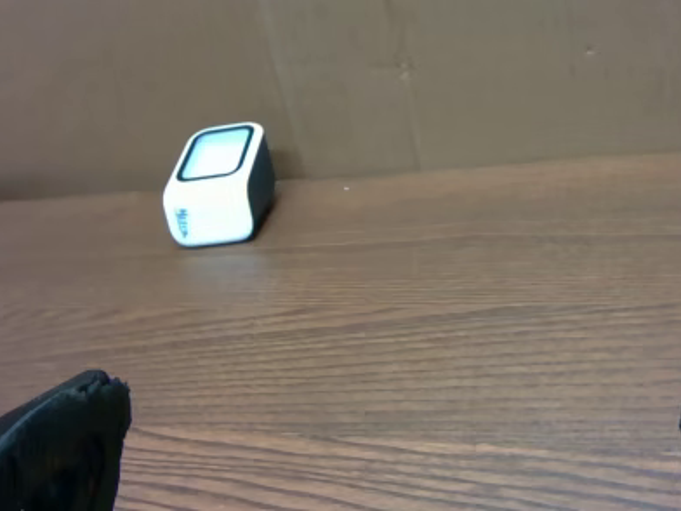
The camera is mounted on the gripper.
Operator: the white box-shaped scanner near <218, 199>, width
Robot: about 10.8 cm
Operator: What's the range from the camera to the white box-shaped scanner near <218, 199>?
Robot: about 54.9 cm
